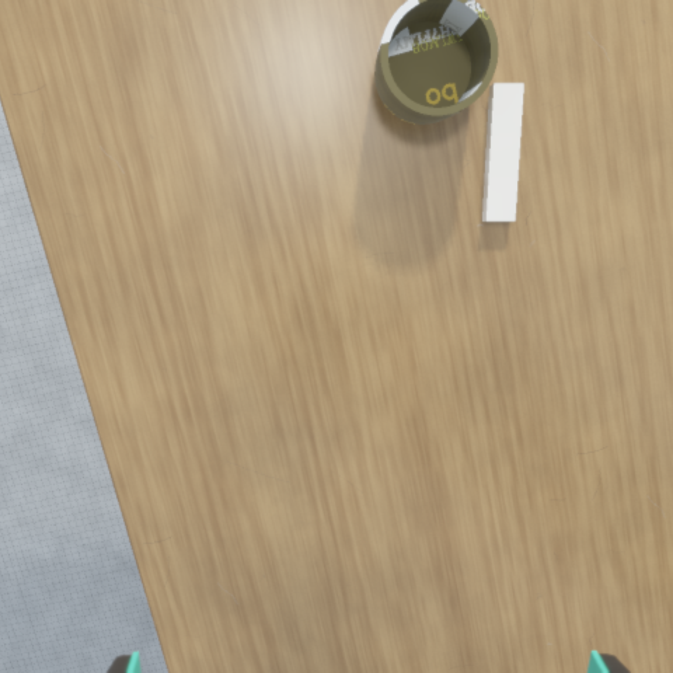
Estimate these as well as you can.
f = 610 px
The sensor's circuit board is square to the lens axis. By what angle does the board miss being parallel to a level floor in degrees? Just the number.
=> 11
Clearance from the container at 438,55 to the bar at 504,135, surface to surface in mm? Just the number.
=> 8
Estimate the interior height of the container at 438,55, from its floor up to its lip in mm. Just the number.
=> 28
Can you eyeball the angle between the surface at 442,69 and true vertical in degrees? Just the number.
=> 90
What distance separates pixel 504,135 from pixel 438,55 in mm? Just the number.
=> 50
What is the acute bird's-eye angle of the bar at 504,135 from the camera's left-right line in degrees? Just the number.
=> 89
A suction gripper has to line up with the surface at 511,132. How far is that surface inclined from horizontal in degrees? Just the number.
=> 0
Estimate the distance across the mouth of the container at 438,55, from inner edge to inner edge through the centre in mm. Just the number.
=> 45
